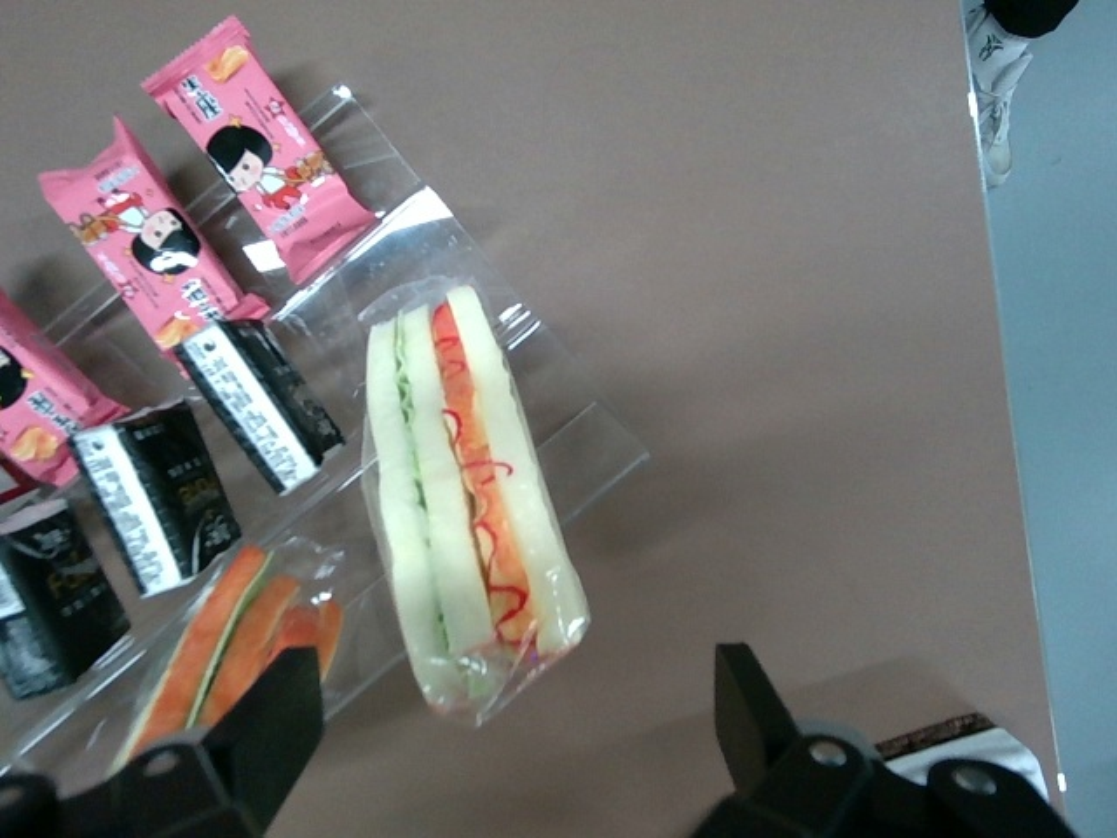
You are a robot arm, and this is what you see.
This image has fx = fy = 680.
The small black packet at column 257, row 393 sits 27.4 cm from the camera.
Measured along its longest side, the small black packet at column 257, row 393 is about 7.2 cm.
